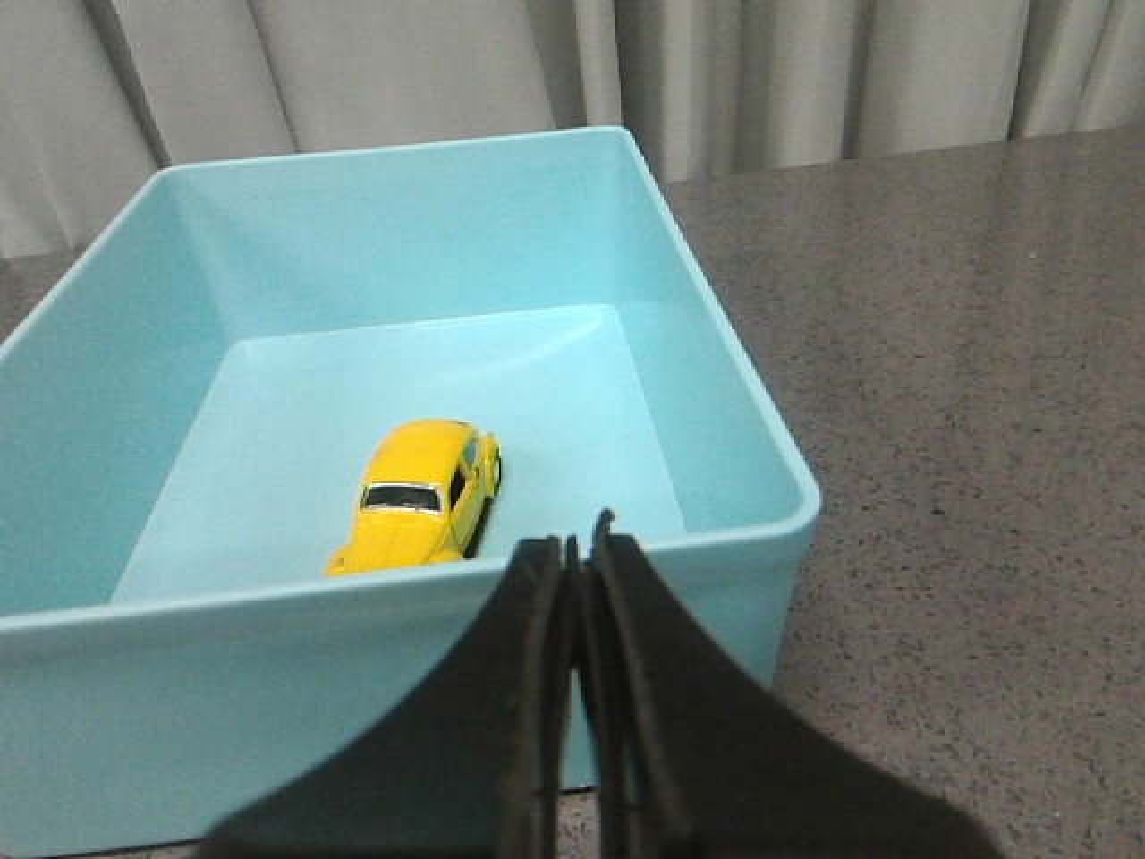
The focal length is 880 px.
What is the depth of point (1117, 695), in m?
0.270
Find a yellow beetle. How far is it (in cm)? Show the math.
Position in the image: (432, 478)
Endpoints: (362, 484), (474, 530)
Apparent span = sqrt((474 - 362)**2 + (530 - 484)**2) = 121 px
Physical span ~ 4.6 cm
Depth = focal length * physical span / apparent span = 880 * 4.6 / 121 = 33.5 cm
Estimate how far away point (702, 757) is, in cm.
6.6
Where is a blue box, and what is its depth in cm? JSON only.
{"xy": [204, 385], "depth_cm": 44.9}
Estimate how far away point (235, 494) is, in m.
0.381
